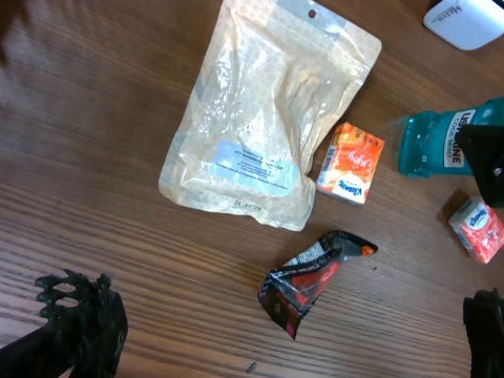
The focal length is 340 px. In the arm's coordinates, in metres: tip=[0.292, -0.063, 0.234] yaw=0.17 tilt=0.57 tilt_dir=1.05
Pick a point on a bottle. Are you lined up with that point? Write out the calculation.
Bottle: at (432, 153)
Where the gripper would land: (200, 217)
Error right in the image ≈ 0.229 m
Error up in the image ≈ 0.065 m
Image right, in the arm's axes = (cos(yaw), sin(yaw)) = (cos(0.17), sin(0.17)) = (0.986, 0.169)
Image up, in the arm's axes = (-sin(yaw), cos(yaw)) = (-0.169, 0.986)
Move = error right × image right + error up × image up = 0.229 × (0.986, 0.169) + 0.065 × (-0.169, 0.986) = (0.215, 0.103) m
New position = tip + move = (0.292, -0.063) + (0.215, 0.103) = (0.507, 0.040) m
Length of the move = √(0.215² + 0.103²) = 0.238 m
Lined up (within 0.02 m)? 0.238 ≥ 0.02, so no
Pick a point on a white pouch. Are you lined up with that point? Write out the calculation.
White pouch: at (290, 58)
Where the gripper would land: (200, 217)
Error right in the image ≈ 0.078 m
Error up in the image ≈ 0.150 m
Image right, in the arm's axes = (cos(yaw), sin(yaw)) = (cos(0.17), sin(0.17)) = (0.986, 0.169)
Image up, in the arm's axes = (-sin(yaw), cos(yaw)) = (-0.169, 0.986)
Move = error right × image right + error up × image up = 0.078 × (0.986, 0.169) + 0.150 × (-0.169, 0.986) = (0.052, 0.161) m
New position = tip + move = (0.292, -0.063) + (0.052, 0.161) = (0.344, 0.098) m
Length of the move = √(0.052² + 0.161²) = 0.169 m
Lined up (within 0.02 m)? 0.169 ≥ 0.02, so no
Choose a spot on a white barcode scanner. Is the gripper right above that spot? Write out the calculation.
White barcode scanner: at (469, 22)
Where the gripper would land: (200, 217)
Error right in the image ≈ 0.293 m
Error up in the image ≈ 0.219 m
Image right, in the arm's axes = (cos(yaw), sin(yaw)) = (cos(0.17), sin(0.17)) = (0.986, 0.169)
Image up, in the arm's axes = (-sin(yaw), cos(yaw)) = (-0.169, 0.986)
Move = error right × image right + error up × image up = 0.293 × (0.986, 0.169) + 0.219 × (-0.169, 0.986) = (0.252, 0.265) m
New position = tip + move = (0.292, -0.063) + (0.252, 0.265) = (0.544, 0.202) m
Length of the move = √(0.252² + 0.265²) = 0.366 m
Lined up (within 0.02 m)? 0.366 ≥ 0.02, so no
